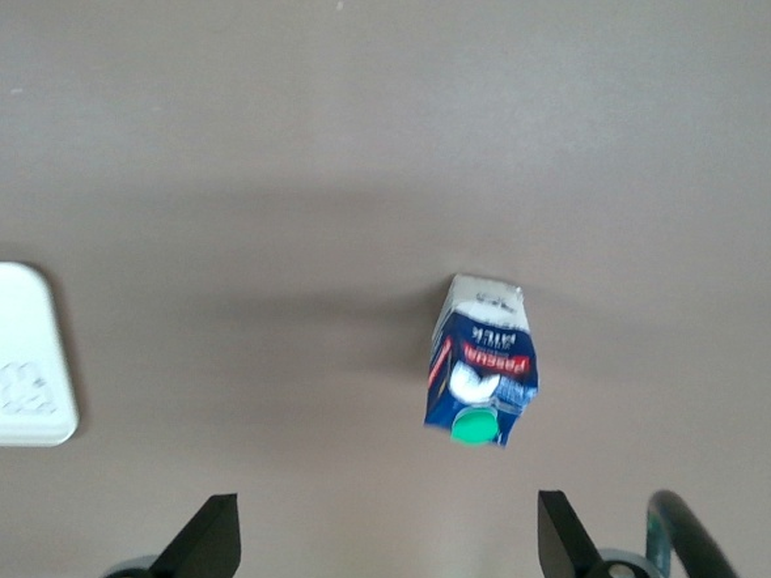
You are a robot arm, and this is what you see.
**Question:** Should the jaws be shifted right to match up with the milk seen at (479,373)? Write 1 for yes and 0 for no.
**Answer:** 1

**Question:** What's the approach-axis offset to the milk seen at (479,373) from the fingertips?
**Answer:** Estimated 7.9 inches.

